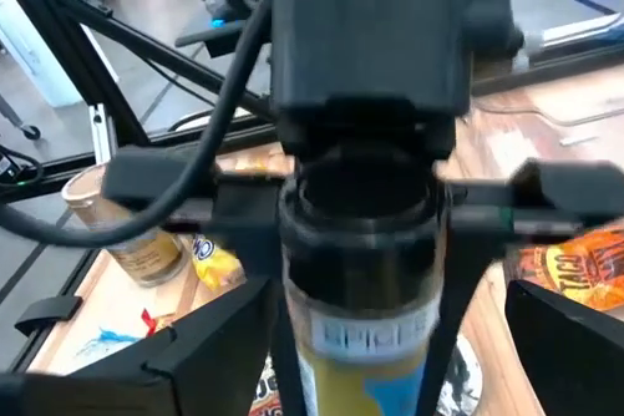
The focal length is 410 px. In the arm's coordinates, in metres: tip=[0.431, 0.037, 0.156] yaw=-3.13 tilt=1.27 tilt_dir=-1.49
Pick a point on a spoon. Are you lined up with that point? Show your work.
Spoon: pixel (461, 391)
Where the gripper would land if lowered straight down: (394, 294)
Gap right in the image ≈ 0.020 m
Gap up in the image ≈ 0.053 m, after correcting for the viewing angle (in raw pixels, the point is below the landing spot)
Image right, in the arm's axes = (cos(yaw), sin(yaw)) = (cos(-3.13), sin(-3.13)) = (-1.000, -0.012)
Image up, in the arm's axes = (-sin(yaw), cos(yaw)) = (0.012, -1.000)
Move = gap right × image right + gap up × image up = 0.020 × (-1.000, -0.012) + 0.053 × (0.012, -1.000) = (-0.019, -0.053) m
Goal = tip + move = (0.431, 0.037) + (-0.019, -0.053) = (0.412, -0.016) m
Distance to move = √((-0.019)² + (-0.053)²) = 0.056 m
Lined up (within 0.02 m)? 0.056 ≥ 0.02, so no
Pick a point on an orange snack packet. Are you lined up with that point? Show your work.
Orange snack packet: pixel (619, 267)
Where the gripper would land if lowered straight down: (394, 294)
Gap right in the image ≈ 0.143 m
Gap up in the image ≈ 0.126 m
Image right, in the arm's axes = (cos(yaw), sin(yaw)) = (cos(-3.13), sin(-3.13)) = (-1.000, -0.012)
Image up, in the arm's axes = (-sin(yaw), cos(yaw)) = (0.012, -1.000)
Move = gap right × image right + gap up × image up = 0.143 × (-1.000, -0.012) + 0.126 × (0.012, -1.000) = (-0.141, -0.128) m
Goal = tip + move = (0.431, 0.037) + (-0.141, -0.128) = (0.290, -0.091) m
Distance to move = √((-0.141)² + (-0.128)²) = 0.190 m
Lined up (within 0.02 m)? 0.190 ≥ 0.02, so no
